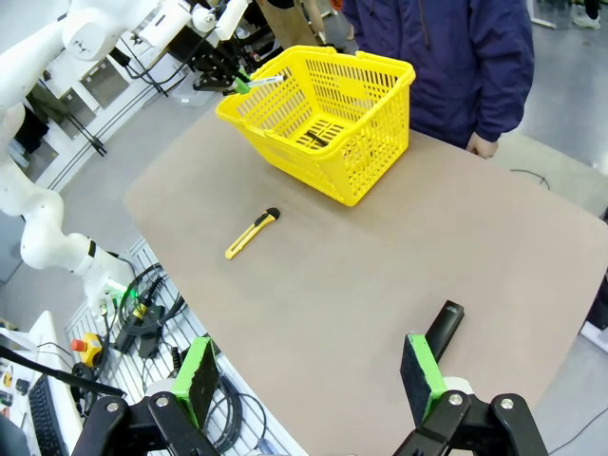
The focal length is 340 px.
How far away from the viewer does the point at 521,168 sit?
5.062 feet

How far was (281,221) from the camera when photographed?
706mm

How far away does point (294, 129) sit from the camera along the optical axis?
821mm

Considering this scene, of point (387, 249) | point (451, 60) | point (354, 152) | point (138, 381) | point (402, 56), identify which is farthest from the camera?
point (138, 381)

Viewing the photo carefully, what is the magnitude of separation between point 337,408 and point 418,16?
2.540ft

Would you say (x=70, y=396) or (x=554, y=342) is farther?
(x=70, y=396)

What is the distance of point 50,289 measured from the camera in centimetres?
254.4

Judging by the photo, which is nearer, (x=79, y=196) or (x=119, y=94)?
(x=79, y=196)

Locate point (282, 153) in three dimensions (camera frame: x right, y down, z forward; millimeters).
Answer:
(-40, -153, 627)

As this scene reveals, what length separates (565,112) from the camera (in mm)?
1602

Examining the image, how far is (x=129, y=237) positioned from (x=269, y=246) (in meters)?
2.10

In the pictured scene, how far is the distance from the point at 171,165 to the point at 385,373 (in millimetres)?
866

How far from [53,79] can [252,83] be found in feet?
12.69

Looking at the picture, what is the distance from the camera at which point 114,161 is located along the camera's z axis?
10.597 ft

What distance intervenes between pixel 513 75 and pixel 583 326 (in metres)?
1.08

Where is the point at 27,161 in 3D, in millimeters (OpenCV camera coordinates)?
(-3212, -871, 3016)

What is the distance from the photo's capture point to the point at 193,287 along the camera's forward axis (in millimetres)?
701

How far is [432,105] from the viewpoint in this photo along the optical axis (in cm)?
77.5

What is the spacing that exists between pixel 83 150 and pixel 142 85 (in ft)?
3.52

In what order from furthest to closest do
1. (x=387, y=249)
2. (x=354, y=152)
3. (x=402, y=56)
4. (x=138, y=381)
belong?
(x=138, y=381), (x=402, y=56), (x=387, y=249), (x=354, y=152)

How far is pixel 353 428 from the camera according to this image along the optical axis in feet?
1.45

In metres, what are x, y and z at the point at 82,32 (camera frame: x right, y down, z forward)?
(-0.317, -0.290, 0.358)

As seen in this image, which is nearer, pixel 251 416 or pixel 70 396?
pixel 251 416
